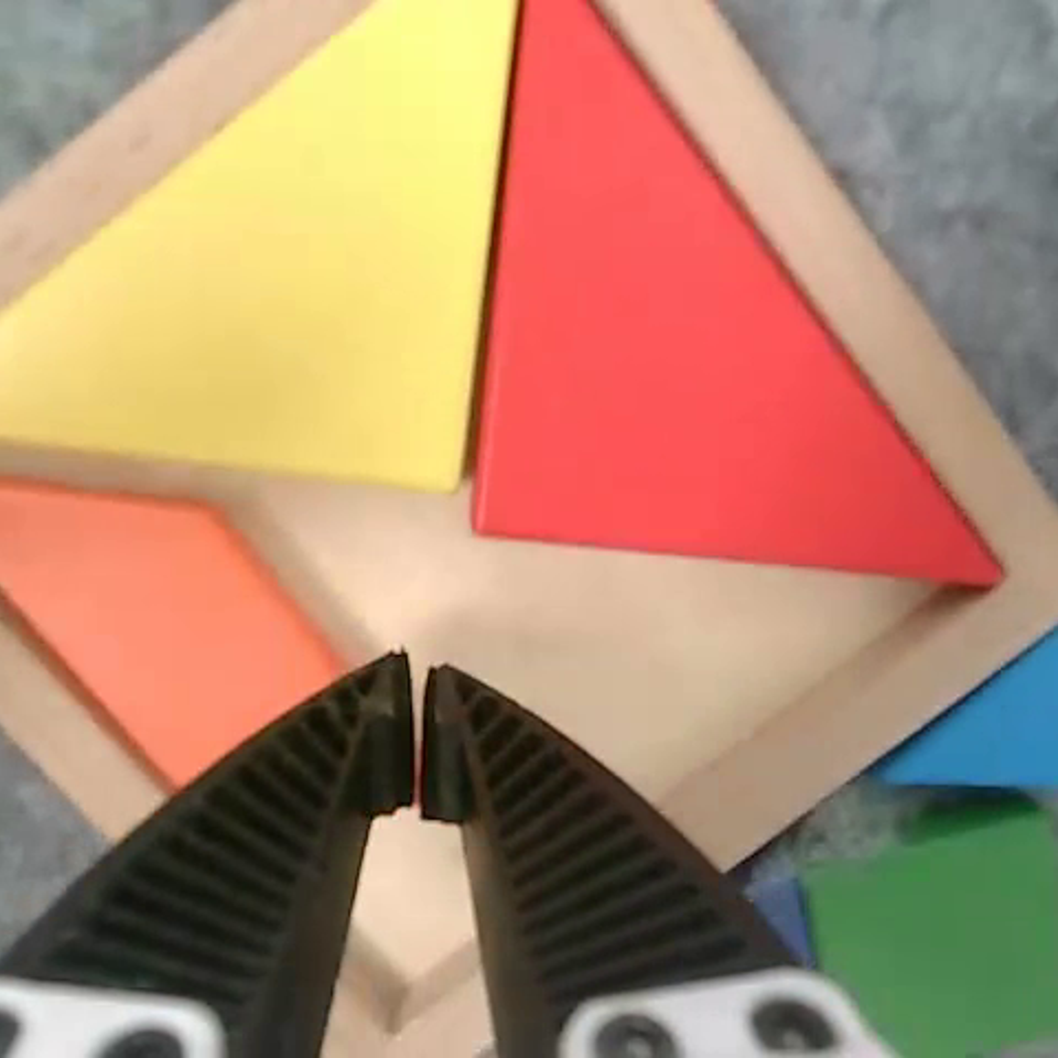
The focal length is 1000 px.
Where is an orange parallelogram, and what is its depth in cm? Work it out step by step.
Position in the image: (131, 596)
Endpoints: (47, 646), (205, 508)
Span in the image = sqrt((205 - 47)^2 + (646 - 508)^2) = 210 px
Actual span: about 2.6 cm
Distance = focal length * actual span / span in the image = 1000 * 2.6 / 210 = 12.4 cm
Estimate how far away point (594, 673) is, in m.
0.135
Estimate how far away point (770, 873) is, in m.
0.138
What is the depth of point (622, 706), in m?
0.136
